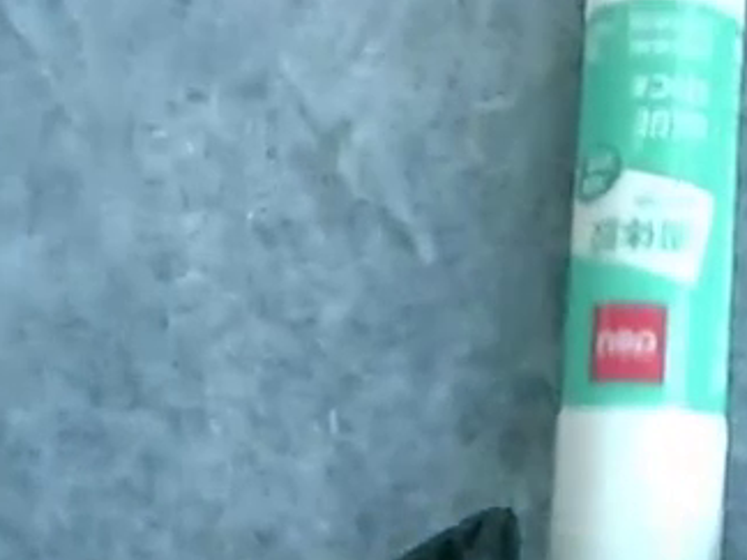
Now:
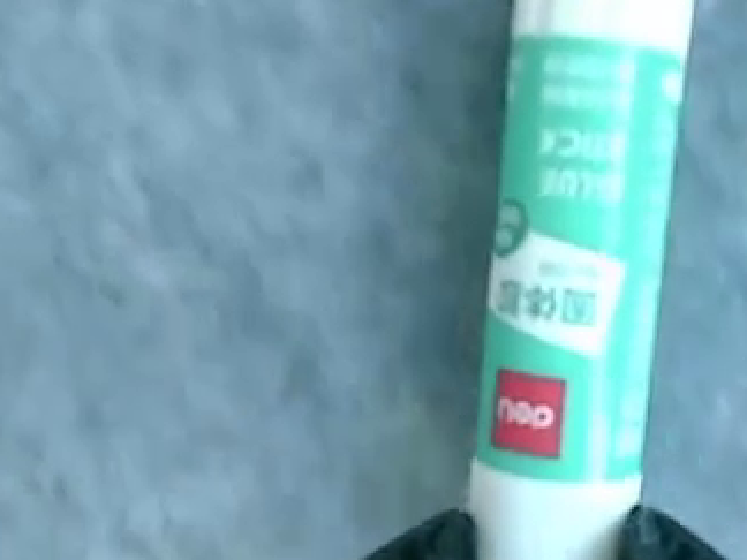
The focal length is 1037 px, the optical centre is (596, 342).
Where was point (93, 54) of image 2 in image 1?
[434, 422]
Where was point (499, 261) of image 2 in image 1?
moved
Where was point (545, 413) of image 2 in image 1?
moved
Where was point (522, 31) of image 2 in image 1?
moved
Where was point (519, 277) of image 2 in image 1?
moved
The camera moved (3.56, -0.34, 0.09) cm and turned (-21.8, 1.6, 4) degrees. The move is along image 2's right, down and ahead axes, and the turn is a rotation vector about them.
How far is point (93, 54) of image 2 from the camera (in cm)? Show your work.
In image 1: (434, 422)
Lens distortion: small
Without the rotation = (434, 422) rotated by (21.8, -1.6, -4) degrees = (388, 30)
Disparity in x = 388 - 93 = 295 px
Pixels from centre = 388 - 596 = -208 px
Depth = (focal length · move right - pixels from centre · move ahead) / disparity = (1037 · 3.56 - (-208) · 0.09) / 295 = (3691.72 - (-18.72)) / 295 = 3710.44 / 295 = 12.6 cm
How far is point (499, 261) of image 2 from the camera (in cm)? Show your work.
In image 1: it moved, so can't triangulate
Depth ≈ 11.6 cm
